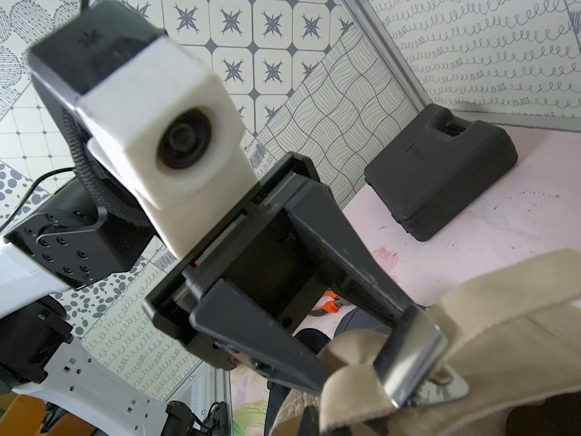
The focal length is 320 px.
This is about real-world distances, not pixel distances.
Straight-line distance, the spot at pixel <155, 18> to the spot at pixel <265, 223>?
635mm.
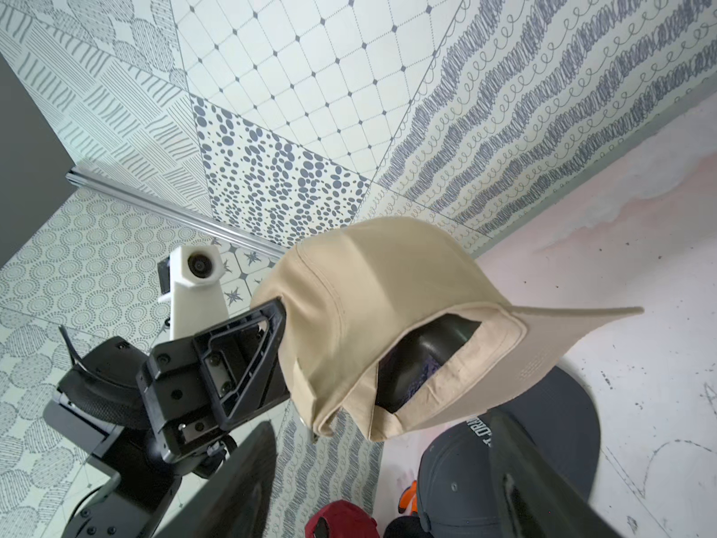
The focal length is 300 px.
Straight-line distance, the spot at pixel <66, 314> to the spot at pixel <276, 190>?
524mm.
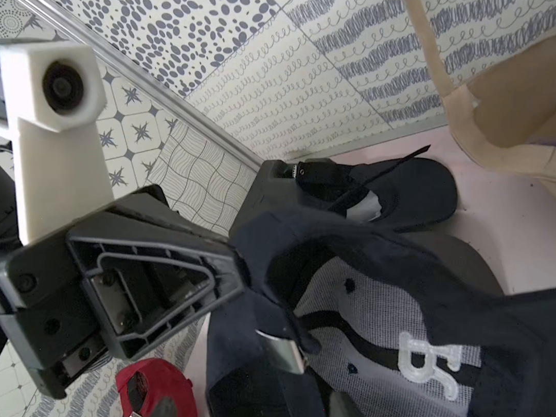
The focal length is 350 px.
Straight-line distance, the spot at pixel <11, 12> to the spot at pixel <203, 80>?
384mm.
